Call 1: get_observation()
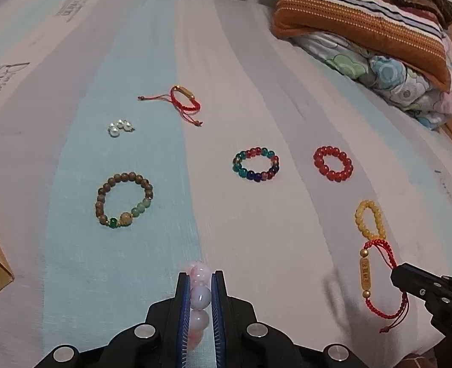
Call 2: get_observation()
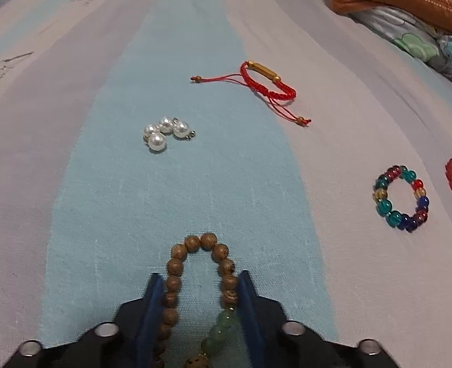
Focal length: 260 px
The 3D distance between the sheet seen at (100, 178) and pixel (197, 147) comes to 65 millimeters.
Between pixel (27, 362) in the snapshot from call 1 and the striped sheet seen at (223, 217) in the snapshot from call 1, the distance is 233 millimeters.
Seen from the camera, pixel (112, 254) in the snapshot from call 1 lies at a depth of 209 millimeters.
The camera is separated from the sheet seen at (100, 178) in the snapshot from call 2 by 146 millimeters.
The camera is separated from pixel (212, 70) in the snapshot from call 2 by 245 millimeters.
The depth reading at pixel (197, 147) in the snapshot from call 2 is 169 millimeters.
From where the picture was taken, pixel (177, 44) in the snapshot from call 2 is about 293 millimeters away.
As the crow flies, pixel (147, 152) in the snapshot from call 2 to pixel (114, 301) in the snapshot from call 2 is 96 millimeters.
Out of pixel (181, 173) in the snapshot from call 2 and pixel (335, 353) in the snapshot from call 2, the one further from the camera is pixel (181, 173) in the snapshot from call 2.
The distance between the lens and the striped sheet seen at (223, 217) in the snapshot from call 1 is 266 millimeters.
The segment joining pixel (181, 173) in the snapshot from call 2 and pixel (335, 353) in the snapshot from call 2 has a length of 123 millimeters.
